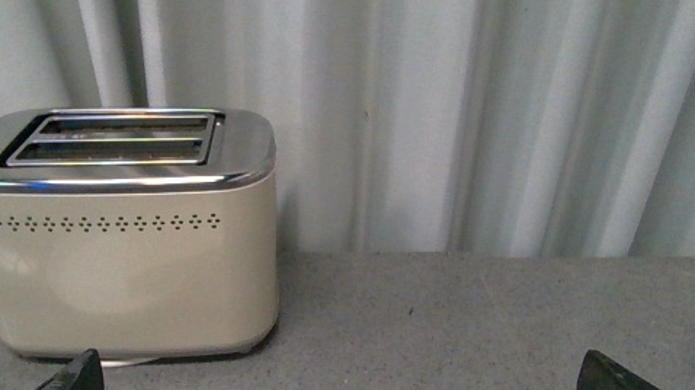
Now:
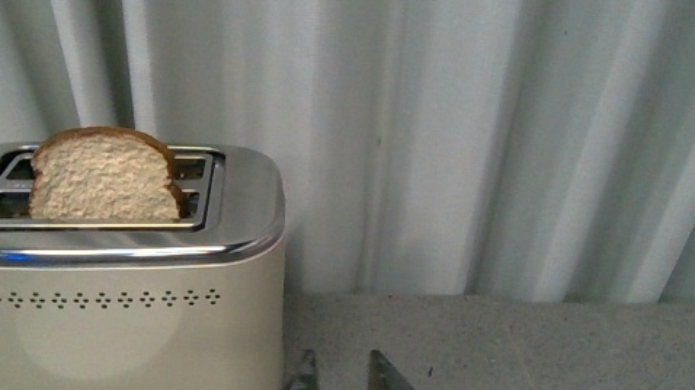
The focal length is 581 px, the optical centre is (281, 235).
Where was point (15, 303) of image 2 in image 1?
[48, 227]
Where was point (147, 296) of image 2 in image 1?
[158, 220]
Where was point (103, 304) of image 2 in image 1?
[122, 228]
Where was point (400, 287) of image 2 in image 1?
[388, 248]
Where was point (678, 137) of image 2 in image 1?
[632, 102]
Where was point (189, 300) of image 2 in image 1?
[194, 224]
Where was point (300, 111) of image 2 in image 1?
[292, 82]
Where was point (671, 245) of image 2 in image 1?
[632, 202]
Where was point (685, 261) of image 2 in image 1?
[649, 220]
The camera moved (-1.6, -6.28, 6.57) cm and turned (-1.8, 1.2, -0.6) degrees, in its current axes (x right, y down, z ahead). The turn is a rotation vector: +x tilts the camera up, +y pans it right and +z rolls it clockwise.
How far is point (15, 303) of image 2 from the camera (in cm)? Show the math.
In image 1: (48, 227)
Lens distortion: small
With the camera's turn undone = (48, 227) rotated by (1.8, -1.2, 0.6) degrees = (34, 206)
Shift in y = 206 − 303 = -97 px
Pixels from centre = 206 − 235 = -29 px
Depth = (focal length × move down − pixels from centre × move ahead) ÷ shift = (581 × (-6.28) − (-29) × 6.57) ÷ (-97) = (-3648.68 − (-190.53)) ÷ (-97) = -3458.15 ÷ (-97) = 35.7 cm
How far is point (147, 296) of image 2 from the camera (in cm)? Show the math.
In image 1: (158, 220)
Lens distortion: small
With the camera's turn undone = (158, 220) rotated by (1.8, -1.2, 0.6) degrees = (145, 200)
Shift in y = 200 − 296 = -96 px
Pixels from centre = 200 − 235 = -35 px
Depth = (focal length × move down − pixels from centre × move ahead) ÷ shift = (581 × (-6.28) − (-35) × 6.57) ÷ (-96) = (-3648.68 − (-229.95)) ÷ (-96) = -3418.73 ÷ (-96) = 35.6 cm
